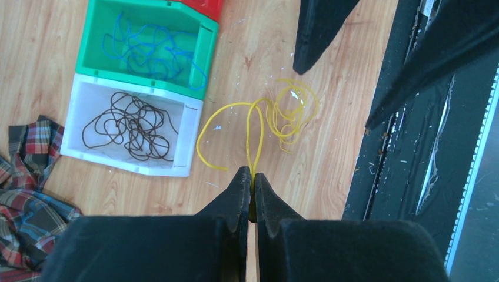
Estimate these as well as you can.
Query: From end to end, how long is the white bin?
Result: 0.187 m
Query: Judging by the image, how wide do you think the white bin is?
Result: 0.119 m
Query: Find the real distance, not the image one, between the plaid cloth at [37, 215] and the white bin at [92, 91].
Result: 0.234 m
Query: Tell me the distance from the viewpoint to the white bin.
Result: 0.381 m
